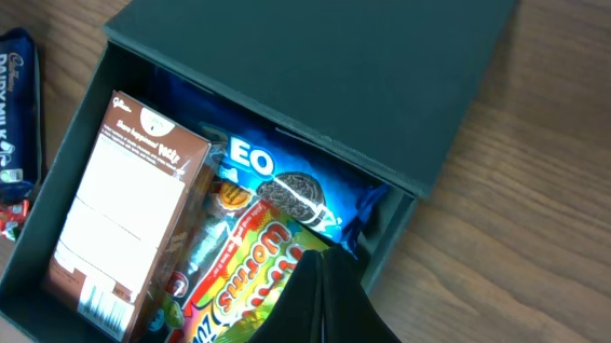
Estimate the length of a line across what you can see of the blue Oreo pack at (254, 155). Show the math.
Real size: about 16.7 cm
Endpoints: (149, 97), (368, 218)
Size in pixels = sqrt((368 - 149)^2 + (218 - 97)^2) = 250 px
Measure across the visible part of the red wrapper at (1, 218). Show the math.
Real size: about 2.6 cm
Endpoints: (1, 235), (2, 204)
Size in pixels = sqrt((2 - 1)^2 + (235 - 204)^2) = 31 px
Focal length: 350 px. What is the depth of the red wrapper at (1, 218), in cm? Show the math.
Distance from the camera = focal length * real size / size in pixels = 350 * 2.6 / 31 = 29.4 cm
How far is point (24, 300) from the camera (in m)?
0.221
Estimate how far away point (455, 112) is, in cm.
17.6
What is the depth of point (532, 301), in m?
0.219
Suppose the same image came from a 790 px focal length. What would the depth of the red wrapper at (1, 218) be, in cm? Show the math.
Distance from the camera = focal length * real size / size in pixels = 790 * 2.6 / 31 = 66.3 cm
